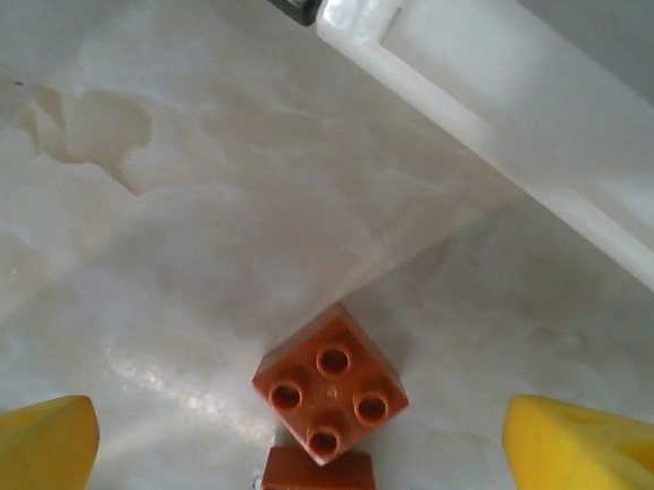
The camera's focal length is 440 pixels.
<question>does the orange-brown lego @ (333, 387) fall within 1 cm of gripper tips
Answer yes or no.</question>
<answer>No</answer>
